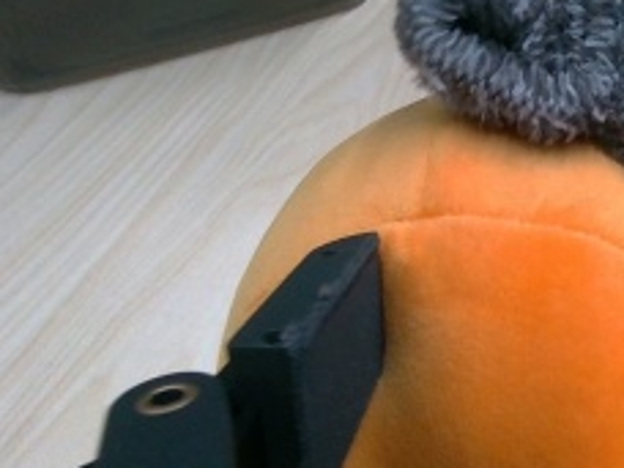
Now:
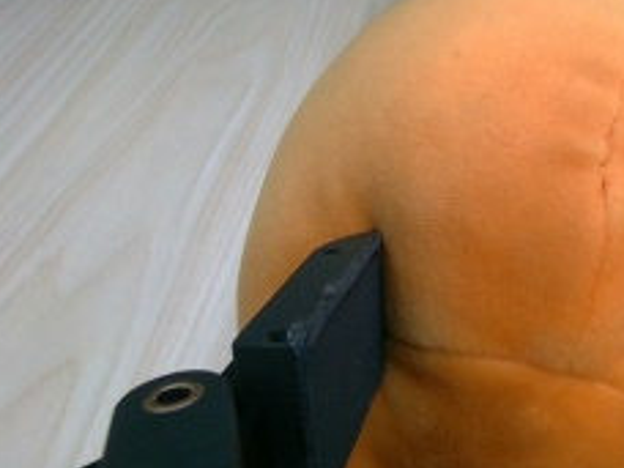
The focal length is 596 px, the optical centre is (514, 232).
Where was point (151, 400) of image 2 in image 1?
on the gripper
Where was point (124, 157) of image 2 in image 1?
[178, 277]
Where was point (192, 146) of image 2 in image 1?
[240, 269]
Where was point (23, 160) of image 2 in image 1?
[89, 275]
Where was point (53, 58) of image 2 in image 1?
[127, 178]
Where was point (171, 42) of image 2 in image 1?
[231, 165]
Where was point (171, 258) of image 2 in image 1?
hidden
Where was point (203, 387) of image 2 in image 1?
on the gripper
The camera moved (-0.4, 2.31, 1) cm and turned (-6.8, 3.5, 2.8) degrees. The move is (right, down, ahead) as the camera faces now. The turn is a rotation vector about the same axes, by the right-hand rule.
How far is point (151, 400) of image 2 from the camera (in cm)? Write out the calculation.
Match in image 1: it moves with the camera, so can't triangulate
Depth ~ 6.1 cm
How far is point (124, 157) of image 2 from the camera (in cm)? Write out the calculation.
Match in image 1: (178, 277)
Lens distortion: small
Corrected for the turn = (178, 277) rotated by (6.8, -3.5, -2.8) degrees = (131, 224)
Shift in y = 224 - 157 = 67 px
Pixels from centre = 224 - 232 = -8 px
Depth = (focal length * move down - pixels from centre * move ahead) / shift = (596 * 2.31 - (-8) * 1) / 67 = (1376.76 - (-8)) / 67 = 1384.76 / 67 = 20.7 cm
